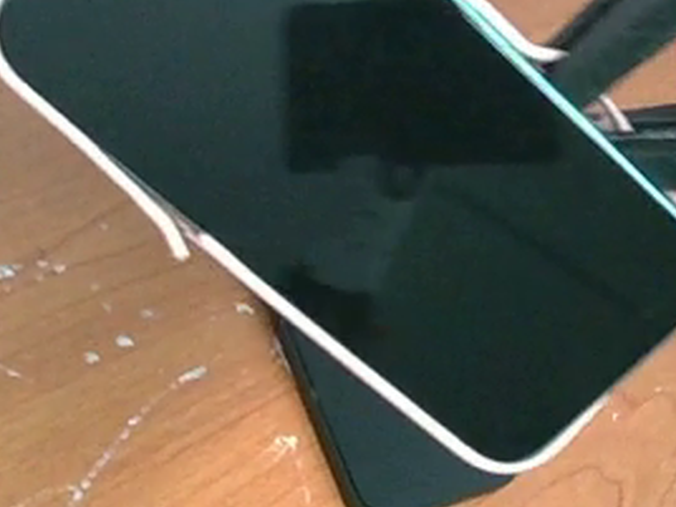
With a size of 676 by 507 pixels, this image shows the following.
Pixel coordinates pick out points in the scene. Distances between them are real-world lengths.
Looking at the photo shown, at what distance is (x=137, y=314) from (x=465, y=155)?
174 millimetres

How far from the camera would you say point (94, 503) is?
0.966ft

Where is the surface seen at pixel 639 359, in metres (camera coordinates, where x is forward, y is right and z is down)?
(0.211, 0.066, 0.023)

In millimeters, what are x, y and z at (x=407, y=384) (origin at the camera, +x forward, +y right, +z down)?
(214, 15, 28)

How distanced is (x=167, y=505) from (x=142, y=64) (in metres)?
0.156

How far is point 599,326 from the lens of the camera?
0.207m

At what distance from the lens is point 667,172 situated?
200mm

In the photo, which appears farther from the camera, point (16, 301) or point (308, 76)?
point (16, 301)

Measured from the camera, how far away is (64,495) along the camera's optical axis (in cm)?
29.3

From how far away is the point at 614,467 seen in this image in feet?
1.238

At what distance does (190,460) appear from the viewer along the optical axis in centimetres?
31.4

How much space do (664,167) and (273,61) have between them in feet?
0.270

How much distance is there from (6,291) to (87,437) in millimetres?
56

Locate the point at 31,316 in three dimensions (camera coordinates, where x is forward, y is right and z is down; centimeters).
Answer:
(32.3, -9.6, 2.0)

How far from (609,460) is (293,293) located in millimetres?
218

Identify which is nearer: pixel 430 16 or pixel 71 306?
pixel 430 16

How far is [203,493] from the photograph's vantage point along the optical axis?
1.014 ft

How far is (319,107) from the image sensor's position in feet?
0.642

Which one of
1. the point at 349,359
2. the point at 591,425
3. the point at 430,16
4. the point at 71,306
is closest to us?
the point at 430,16

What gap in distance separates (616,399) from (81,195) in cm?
22.4

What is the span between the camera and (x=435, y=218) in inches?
7.93

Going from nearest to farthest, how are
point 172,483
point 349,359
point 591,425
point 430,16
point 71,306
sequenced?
point 430,16 → point 349,359 → point 172,483 → point 71,306 → point 591,425
